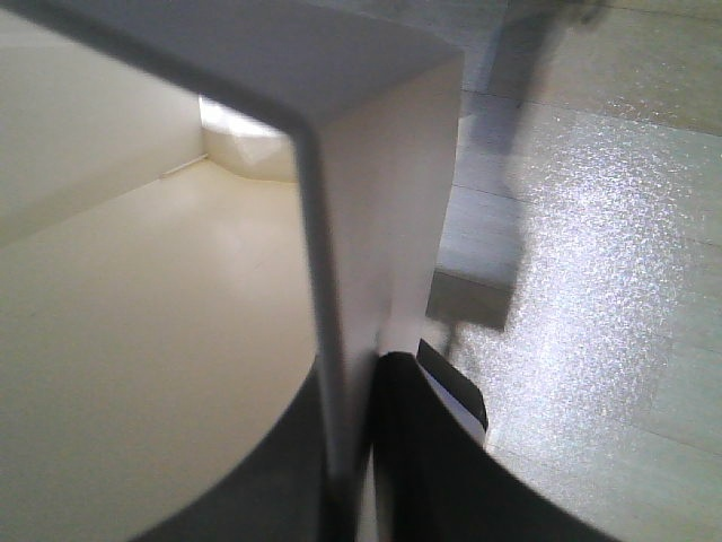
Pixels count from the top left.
- Calculate the distance from the thin bin wall located at (x=385, y=168) to the point at (x=320, y=70). No need to be exact. Tell me briefly.
- approx 2 centimeters
- Measure the point at (x=232, y=474) to the point at (x=77, y=252), straight line. No need to be exact. Tell me briefly.
- Somewhere around 36 centimeters.
- Straight-line distance, the point at (x=138, y=259) to the point at (x=408, y=186)? No need to be exact. Tell me briefly.
- Roughly 31 centimeters in a straight line.
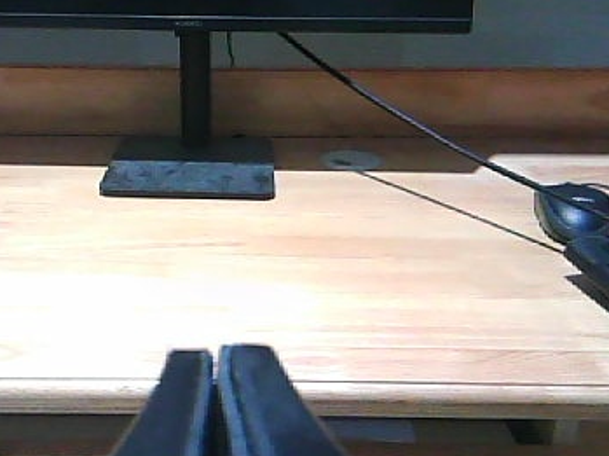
- Calculate the distance from the mouse located at (x=576, y=210) to the point at (x=65, y=325). No need to be exact. Tell me briefly.
- approx 45 centimeters
- Measure the point at (x=290, y=336) to the point at (x=218, y=69), straight line. No need to be exact. Tell me briefly.
- Somewhere around 48 centimeters.
- Straight-line distance, the point at (x=376, y=170) to the point at (x=566, y=341)? No need to be exact. Tell me briefly.
- Roughly 35 centimeters in a straight line.
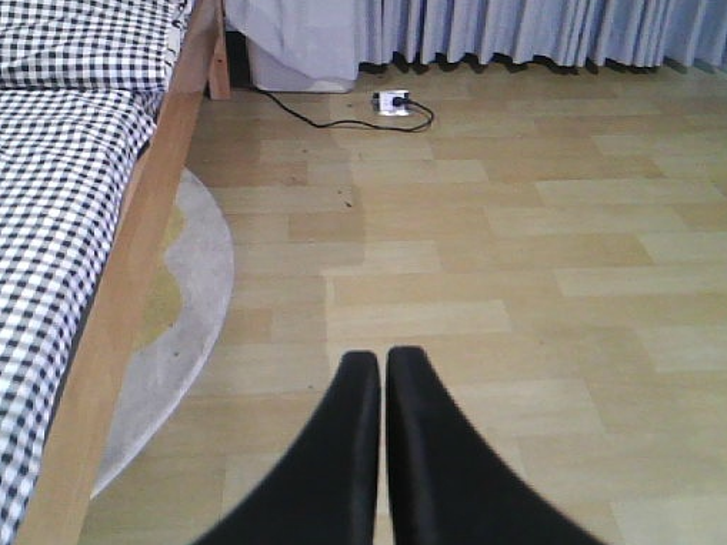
- Calculate the distance from the point at (x=179, y=454) to the point at (x=537, y=82). No need to be exact. Tell me briefly.
- approx 183 centimeters
- Measure the point at (x=456, y=388) to the point at (x=307, y=89), straight line. No need to be exact. Tell me briefly.
- Somewhere around 134 centimeters.
- Straight-line distance, the point at (x=559, y=254) to the point at (x=582, y=256)? No need to be exact. Tell me briefly.
- Roughly 5 centimeters in a straight line.
